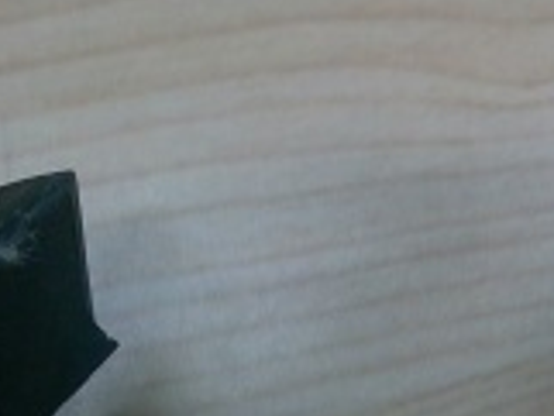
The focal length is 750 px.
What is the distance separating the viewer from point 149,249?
12.0 centimetres

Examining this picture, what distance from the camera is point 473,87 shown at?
0.131m

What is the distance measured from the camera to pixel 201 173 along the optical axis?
12.5 centimetres

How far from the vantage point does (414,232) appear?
118 millimetres

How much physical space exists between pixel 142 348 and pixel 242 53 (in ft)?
0.183

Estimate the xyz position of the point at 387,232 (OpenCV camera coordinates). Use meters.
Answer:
(0.018, 0.004, 0.119)

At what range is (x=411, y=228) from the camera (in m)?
0.118

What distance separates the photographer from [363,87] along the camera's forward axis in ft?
0.433

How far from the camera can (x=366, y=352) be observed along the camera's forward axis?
11.0 cm

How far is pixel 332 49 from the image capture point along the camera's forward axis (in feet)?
0.447

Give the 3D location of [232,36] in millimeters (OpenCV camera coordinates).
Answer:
(-8, -32, 139)

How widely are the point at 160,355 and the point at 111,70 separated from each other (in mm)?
53

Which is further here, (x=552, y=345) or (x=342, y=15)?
(x=342, y=15)

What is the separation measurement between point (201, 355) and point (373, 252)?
0.030m

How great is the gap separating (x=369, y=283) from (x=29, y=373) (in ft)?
0.174

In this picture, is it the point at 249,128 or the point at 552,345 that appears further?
the point at 249,128

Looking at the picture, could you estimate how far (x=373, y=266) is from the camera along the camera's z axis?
0.380ft

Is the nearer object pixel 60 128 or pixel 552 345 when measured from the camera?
pixel 552 345

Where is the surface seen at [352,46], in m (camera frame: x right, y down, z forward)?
(0.014, -0.030, 0.137)
